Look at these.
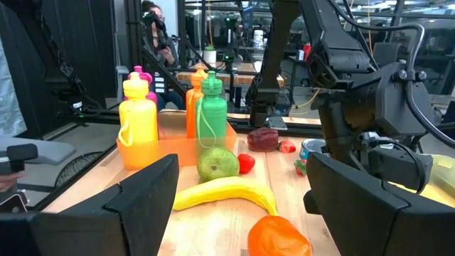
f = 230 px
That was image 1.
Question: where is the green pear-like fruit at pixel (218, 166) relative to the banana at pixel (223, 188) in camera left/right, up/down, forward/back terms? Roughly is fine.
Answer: 1 centimeter to the left, 3 centimeters up, 3 centimeters forward

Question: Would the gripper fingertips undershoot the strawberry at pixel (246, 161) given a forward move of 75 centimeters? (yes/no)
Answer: No

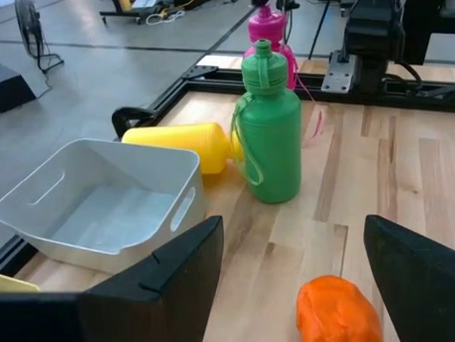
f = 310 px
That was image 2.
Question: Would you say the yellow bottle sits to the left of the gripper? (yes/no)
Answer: Yes

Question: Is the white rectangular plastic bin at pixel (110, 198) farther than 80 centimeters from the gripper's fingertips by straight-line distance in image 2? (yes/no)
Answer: No

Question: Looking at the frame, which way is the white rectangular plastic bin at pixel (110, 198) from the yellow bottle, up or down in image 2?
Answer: Down

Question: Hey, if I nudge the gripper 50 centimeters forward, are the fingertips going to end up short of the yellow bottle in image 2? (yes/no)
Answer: No

